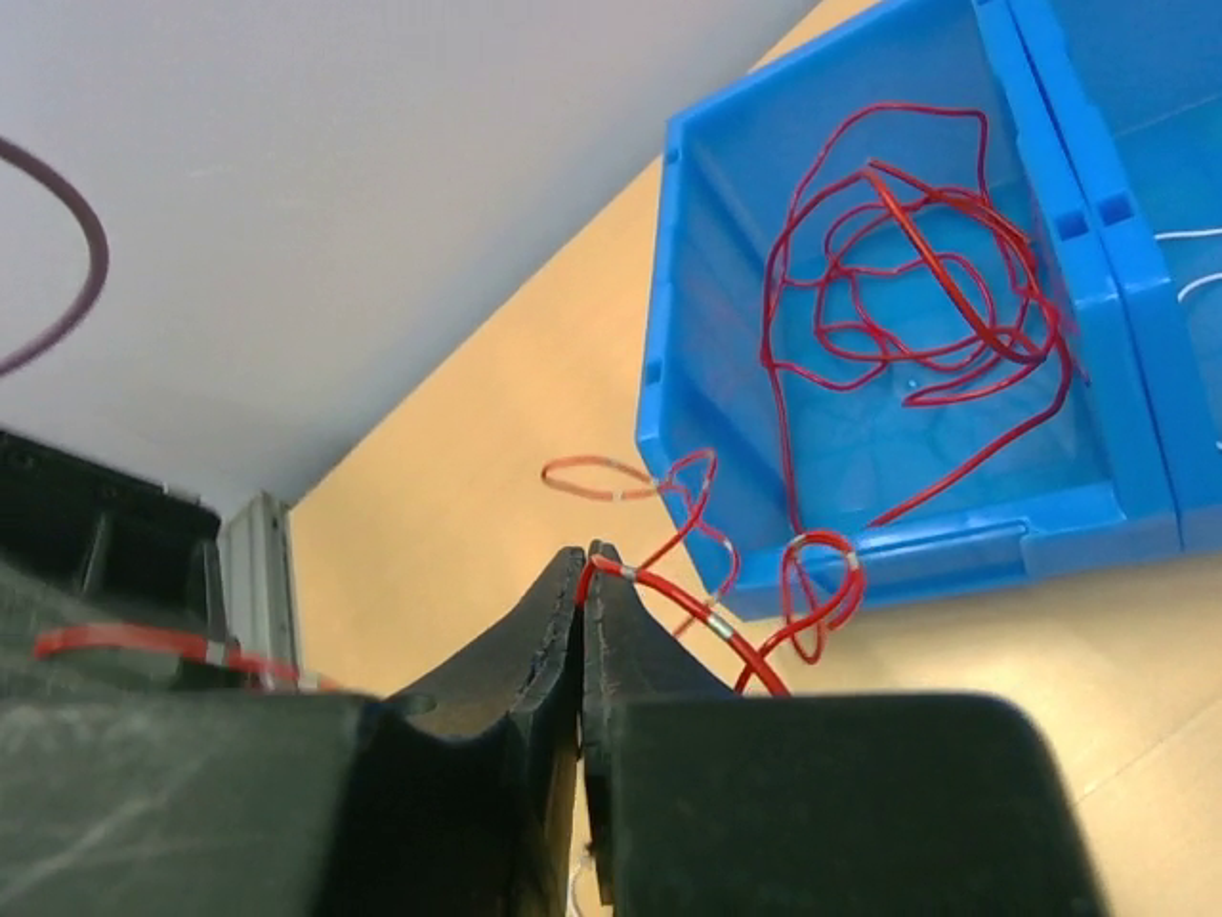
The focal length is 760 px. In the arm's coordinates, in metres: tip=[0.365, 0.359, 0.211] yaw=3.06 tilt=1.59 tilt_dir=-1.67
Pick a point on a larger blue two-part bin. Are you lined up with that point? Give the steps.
Larger blue two-part bin: at (1075, 497)
Going straight down, the gripper lands at: (881, 807)
Gap right in the picture ≈ 0.095 m
Gap up in the picture ≈ 0.058 m
Picture right, in the arm's axes = (cos(yaw), sin(yaw)) = (cos(3.06), sin(3.06)) = (-0.997, 0.082)
Picture up, in the arm's axes = (-sin(yaw), cos(yaw)) = (-0.082, -0.997)
Move = gap right × picture right + gap up × picture up = 0.095 × (-0.997, 0.082) + 0.058 × (-0.082, -0.997) = (-0.099, -0.050) m
New position = tip + move = (0.365, 0.359) + (-0.099, -0.050) = (0.266, 0.309) m
Distance to move = √((-0.099)² + (-0.050)²) = 0.111 m
Lined up (within 0.02 m)? 0.111 ≥ 0.02, so no
